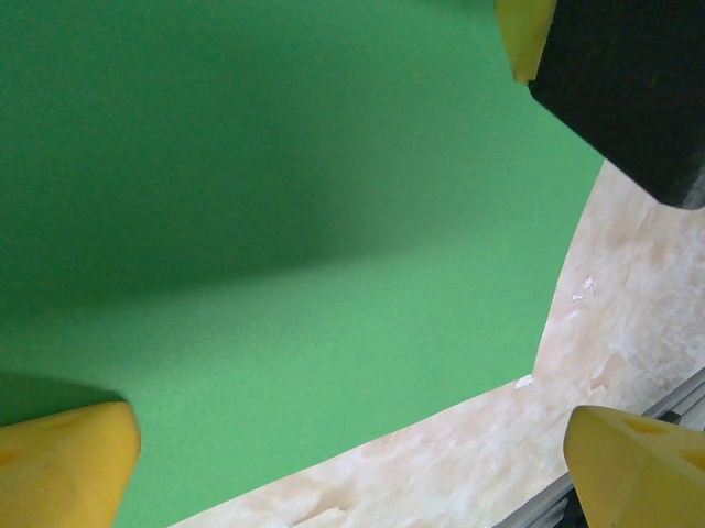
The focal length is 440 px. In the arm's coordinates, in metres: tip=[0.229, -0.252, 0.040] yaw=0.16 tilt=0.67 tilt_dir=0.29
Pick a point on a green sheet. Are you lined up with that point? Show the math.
Green sheet: pixel (290, 217)
Going straight down, the gripper lands at: (284, 367)
Gap right in the image ≈ 0.003 m
Gap up in the image ≈ 0.040 m
Image right, in the arm's axes = (cos(yaw), sin(yaw)) = (cos(0.16), sin(0.16)) = (0.987, 0.159)
Image up, in the arm's axes = (-sin(yaw), cos(yaw)) = (-0.159, 0.987)
Move = gap right × image right + gap up × image up = 0.003 × (0.987, 0.159) + 0.040 × (-0.159, 0.987) = (-0.003, 0.040) m
New position = tip + move = (0.229, -0.252) + (-0.003, 0.040) = (0.226, -0.212) m
Length of the move = √((-0.003)² + 0.040²) = 0.040 m
Lined up (within 0.02 m)? 0.040 ≥ 0.02, so no
